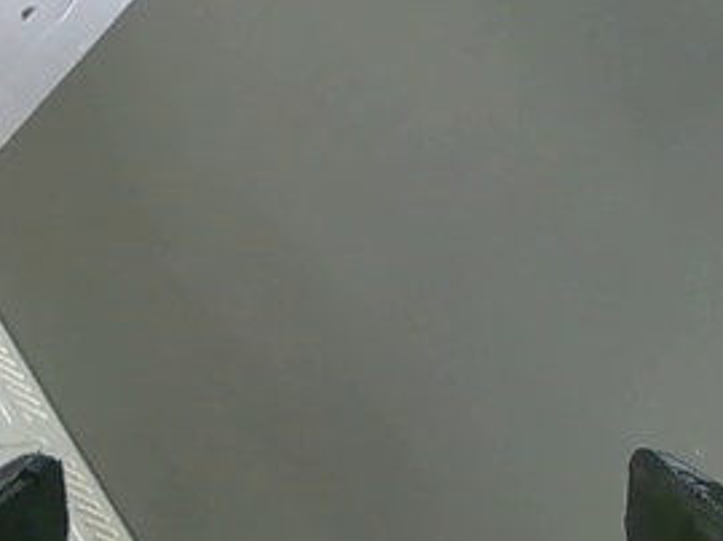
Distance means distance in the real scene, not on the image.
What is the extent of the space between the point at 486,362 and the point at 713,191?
0.086 metres

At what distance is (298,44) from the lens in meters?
0.373

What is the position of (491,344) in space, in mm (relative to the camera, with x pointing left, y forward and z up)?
(-42, 337, -24)

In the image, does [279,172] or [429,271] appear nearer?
[429,271]

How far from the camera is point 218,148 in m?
0.384

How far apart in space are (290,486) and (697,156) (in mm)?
172

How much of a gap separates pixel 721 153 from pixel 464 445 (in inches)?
4.68

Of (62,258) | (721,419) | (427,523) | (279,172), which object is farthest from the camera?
(62,258)

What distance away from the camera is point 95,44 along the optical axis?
1.342 ft

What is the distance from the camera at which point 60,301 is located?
1.338 feet

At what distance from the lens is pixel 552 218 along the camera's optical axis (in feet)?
1.089

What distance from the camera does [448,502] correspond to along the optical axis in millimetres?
338

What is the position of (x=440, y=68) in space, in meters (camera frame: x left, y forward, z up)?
(-0.026, 0.351, 0.066)

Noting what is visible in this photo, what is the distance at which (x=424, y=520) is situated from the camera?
13.44 inches

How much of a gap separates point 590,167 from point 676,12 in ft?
0.170

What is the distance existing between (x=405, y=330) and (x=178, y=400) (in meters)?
0.093

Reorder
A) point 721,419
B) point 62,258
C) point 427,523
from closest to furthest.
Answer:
1. point 721,419
2. point 427,523
3. point 62,258

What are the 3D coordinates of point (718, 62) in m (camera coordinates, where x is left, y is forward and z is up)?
(-0.105, 0.315, 0.061)

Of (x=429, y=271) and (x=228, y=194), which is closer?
(x=429, y=271)

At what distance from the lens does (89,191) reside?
1.331ft

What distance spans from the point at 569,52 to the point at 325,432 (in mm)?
148

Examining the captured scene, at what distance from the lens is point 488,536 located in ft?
1.091

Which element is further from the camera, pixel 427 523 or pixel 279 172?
pixel 279 172
